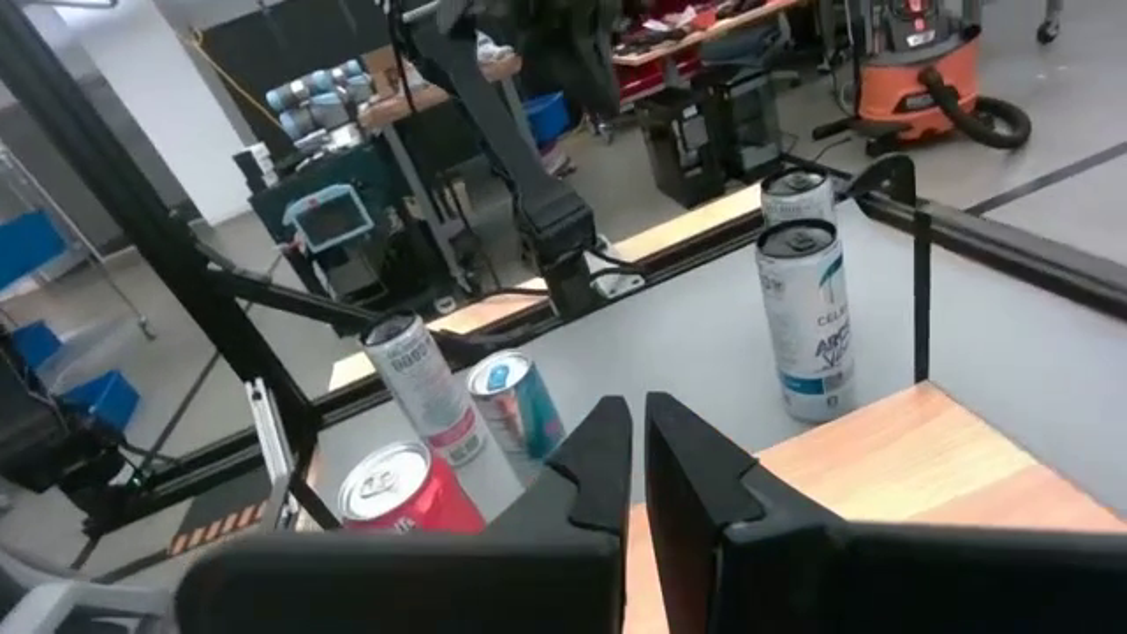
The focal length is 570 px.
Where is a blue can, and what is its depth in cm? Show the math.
Position in the image: (515, 404)
Endpoints: (492, 429), (548, 396)
Apparent size = √((548 - 492)² + (429 - 396)²) = 65 px
Physical size ≈ 4.8 cm
Depth = focal length × physical size / apparent size = 570 × 4.8 / 65 = 42.1 cm
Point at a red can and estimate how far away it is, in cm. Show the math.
Position in the image: (405, 495)
Endpoints: (342, 487), (460, 487)
Apparent size = 460 - 342 = 118 px
Physical size ≈ 6.5 cm
Depth = focal length × physical size / apparent size = 570 × 6.5 / 118 = 31.4 cm
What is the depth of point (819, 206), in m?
0.45
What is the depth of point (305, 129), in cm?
255.1
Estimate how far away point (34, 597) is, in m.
0.85
